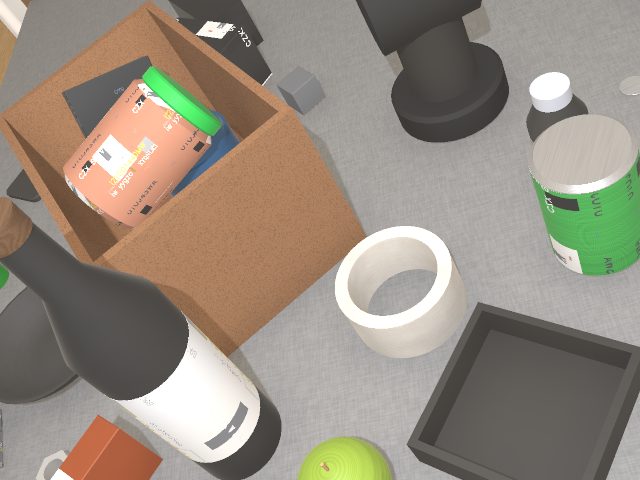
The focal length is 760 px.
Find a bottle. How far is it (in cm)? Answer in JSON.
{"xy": [144, 353], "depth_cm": 48.1}
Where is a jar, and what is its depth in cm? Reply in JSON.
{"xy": [141, 149], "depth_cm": 64.1}
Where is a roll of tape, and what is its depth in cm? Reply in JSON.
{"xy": [386, 263], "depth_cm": 65.9}
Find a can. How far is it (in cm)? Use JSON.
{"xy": [589, 192], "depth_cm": 51.4}
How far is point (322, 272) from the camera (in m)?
0.702
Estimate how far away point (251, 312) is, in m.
0.679
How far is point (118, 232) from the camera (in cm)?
85.8
